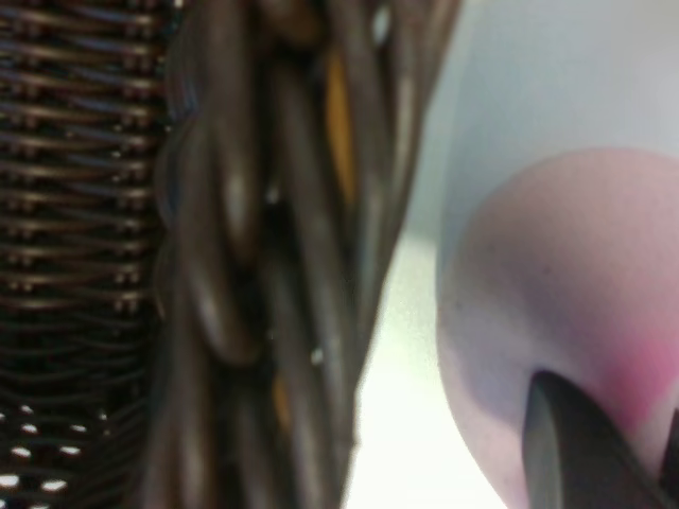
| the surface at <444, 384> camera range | 14.6 cm. |
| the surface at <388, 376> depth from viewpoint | 14.6 cm. |
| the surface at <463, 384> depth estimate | 14.5 cm. |
